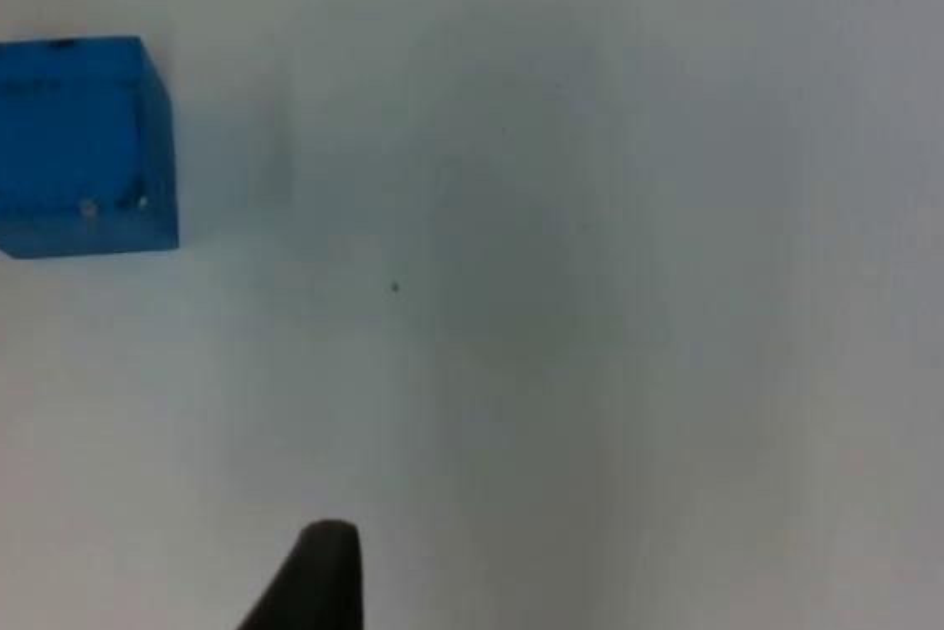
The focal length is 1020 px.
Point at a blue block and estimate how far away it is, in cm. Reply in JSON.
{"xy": [64, 128], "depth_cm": 27.7}
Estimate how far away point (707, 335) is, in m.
0.328
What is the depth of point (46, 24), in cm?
33.2
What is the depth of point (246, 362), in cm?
31.8
